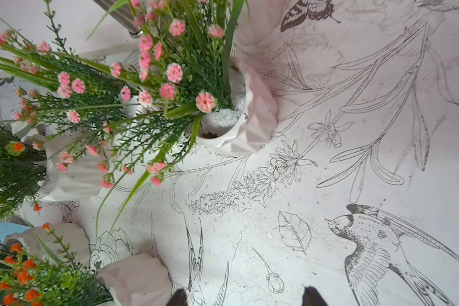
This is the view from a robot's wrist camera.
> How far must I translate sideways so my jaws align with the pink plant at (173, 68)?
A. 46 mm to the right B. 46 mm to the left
B
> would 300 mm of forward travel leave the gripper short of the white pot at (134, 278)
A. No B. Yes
A
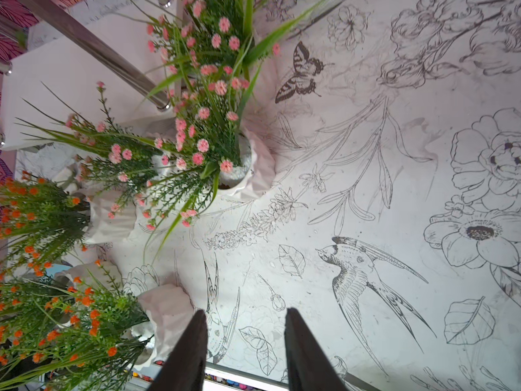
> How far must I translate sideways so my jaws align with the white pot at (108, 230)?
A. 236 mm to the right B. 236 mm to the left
B
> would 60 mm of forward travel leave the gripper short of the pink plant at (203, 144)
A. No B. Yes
B
